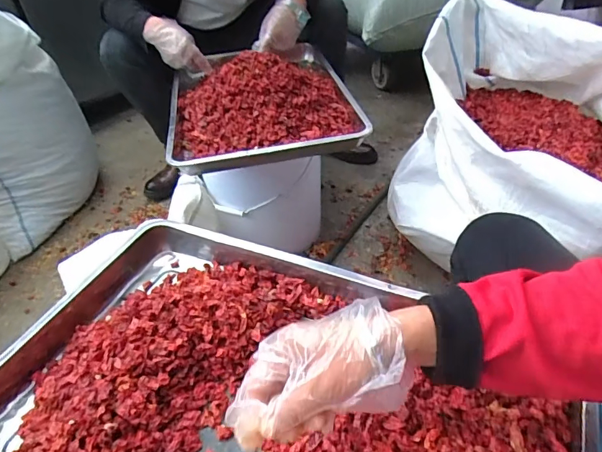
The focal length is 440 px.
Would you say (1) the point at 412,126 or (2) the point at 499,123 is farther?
(1) the point at 412,126

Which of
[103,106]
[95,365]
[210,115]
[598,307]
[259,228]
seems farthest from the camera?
[103,106]

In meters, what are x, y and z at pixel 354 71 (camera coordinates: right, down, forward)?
(0.247, -0.710, 2.012)

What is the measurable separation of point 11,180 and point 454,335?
4.339 ft

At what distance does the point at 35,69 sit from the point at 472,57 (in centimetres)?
117.5

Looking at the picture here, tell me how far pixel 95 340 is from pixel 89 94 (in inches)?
67.85

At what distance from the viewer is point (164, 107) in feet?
4.128

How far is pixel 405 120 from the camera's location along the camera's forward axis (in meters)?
1.668

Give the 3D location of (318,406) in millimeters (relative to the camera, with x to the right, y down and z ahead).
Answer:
(13, 128, 309)

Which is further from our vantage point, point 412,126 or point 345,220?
point 412,126

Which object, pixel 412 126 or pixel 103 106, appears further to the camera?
pixel 103 106

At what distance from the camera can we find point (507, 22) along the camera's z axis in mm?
953

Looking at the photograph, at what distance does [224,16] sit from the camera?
1329mm

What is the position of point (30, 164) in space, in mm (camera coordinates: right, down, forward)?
(-783, -179, 1264)

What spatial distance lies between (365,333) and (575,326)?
156mm

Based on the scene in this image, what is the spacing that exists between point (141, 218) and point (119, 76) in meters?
0.428

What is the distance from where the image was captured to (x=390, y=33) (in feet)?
5.053

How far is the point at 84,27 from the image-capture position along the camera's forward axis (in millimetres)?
1692

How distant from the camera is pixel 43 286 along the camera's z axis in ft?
3.893

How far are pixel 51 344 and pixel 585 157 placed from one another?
0.967 metres

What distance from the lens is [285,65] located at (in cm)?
90.7

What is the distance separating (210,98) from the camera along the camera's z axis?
37.74 inches

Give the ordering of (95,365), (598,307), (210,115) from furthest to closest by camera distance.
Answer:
1. (210,115)
2. (95,365)
3. (598,307)
